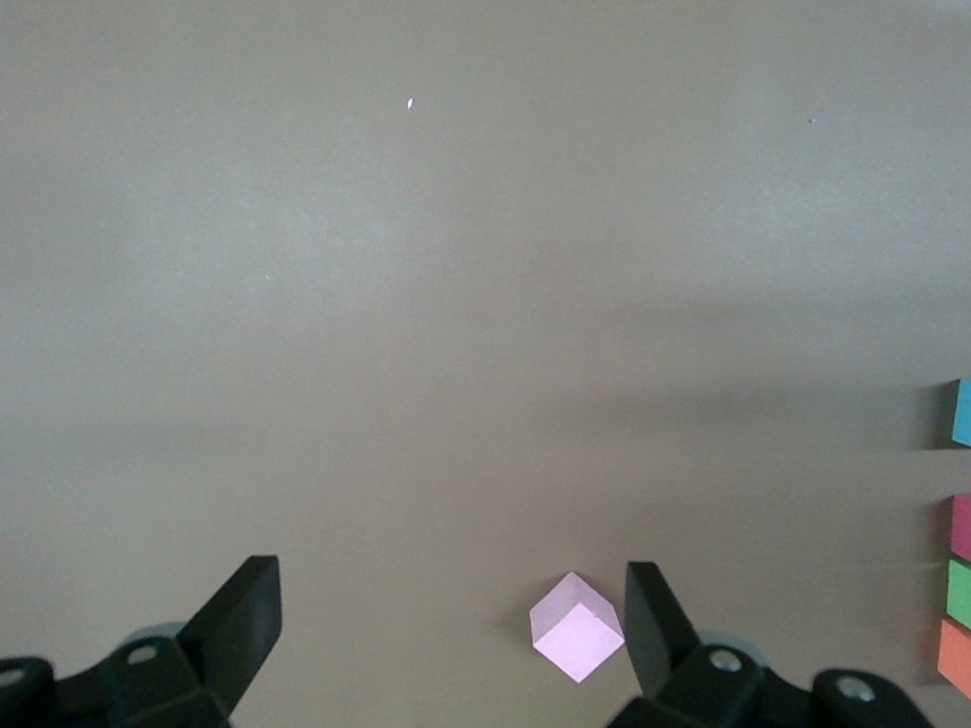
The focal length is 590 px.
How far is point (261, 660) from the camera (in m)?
0.137
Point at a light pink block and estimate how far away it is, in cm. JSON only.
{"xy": [578, 633], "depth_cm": 54.6}
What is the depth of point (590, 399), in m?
0.569
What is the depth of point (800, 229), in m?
0.539
